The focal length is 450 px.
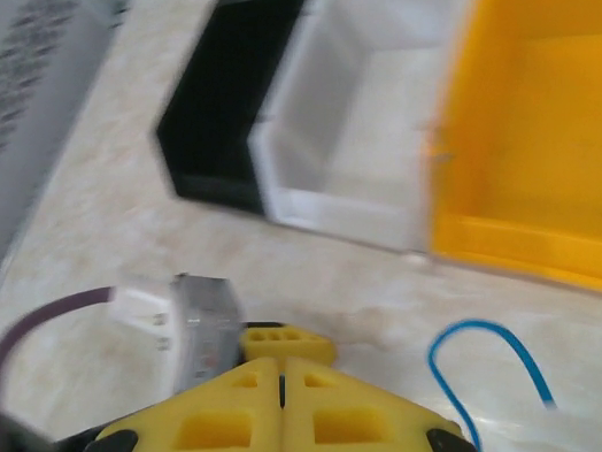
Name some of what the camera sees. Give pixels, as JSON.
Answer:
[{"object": "cables", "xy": [476, 324]}]

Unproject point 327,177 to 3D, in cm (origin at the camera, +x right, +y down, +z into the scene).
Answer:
(2.0, -3.8, 35.2)

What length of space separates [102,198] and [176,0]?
0.301 meters

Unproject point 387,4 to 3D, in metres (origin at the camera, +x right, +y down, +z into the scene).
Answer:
(0.062, -0.159, 0.321)

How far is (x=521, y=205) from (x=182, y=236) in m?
0.289

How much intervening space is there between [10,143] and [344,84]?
57.4cm

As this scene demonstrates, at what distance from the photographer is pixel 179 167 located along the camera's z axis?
0.383m

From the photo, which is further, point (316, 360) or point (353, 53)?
point (353, 53)

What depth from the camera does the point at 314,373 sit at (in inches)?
3.28

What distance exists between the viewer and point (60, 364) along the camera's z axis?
45.3 cm

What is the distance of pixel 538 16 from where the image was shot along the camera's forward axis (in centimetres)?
28.7

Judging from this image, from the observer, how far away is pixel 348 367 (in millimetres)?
299

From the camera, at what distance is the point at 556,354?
0.800ft

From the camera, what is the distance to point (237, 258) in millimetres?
382

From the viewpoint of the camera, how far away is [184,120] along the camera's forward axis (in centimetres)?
37.9

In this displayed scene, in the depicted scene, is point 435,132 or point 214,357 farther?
point 435,132

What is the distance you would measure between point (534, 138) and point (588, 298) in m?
0.100

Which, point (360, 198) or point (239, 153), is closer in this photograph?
point (360, 198)
